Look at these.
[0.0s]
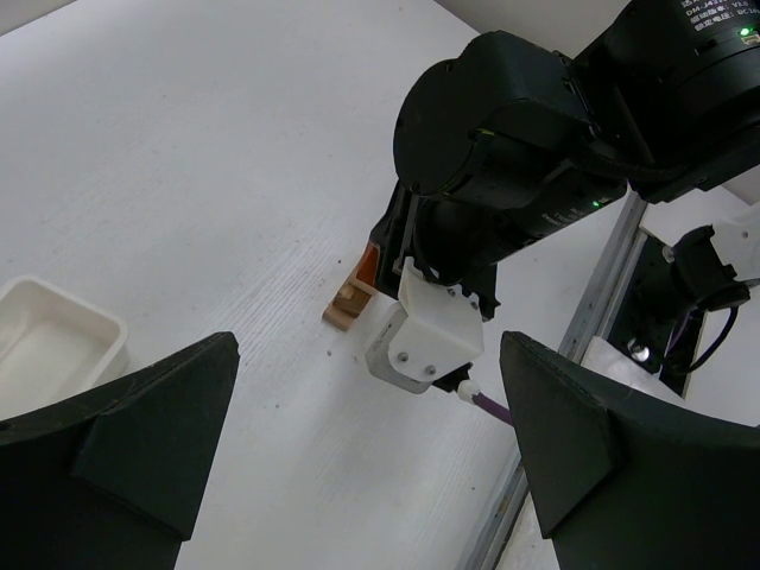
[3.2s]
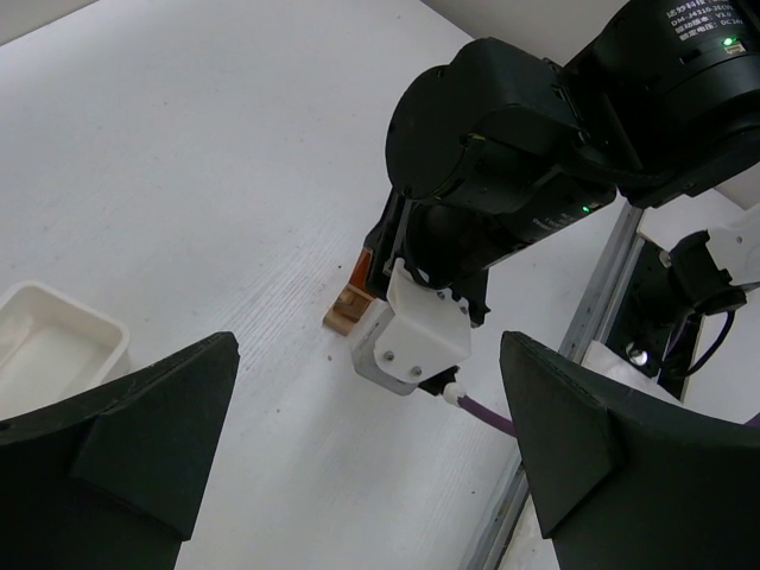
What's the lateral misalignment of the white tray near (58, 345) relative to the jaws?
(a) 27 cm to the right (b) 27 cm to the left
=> b
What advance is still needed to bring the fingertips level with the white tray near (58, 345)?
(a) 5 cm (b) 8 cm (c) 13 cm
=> c
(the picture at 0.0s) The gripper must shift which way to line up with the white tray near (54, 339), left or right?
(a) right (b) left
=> b
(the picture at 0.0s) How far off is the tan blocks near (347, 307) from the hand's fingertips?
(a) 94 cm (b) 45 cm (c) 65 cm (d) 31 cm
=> d
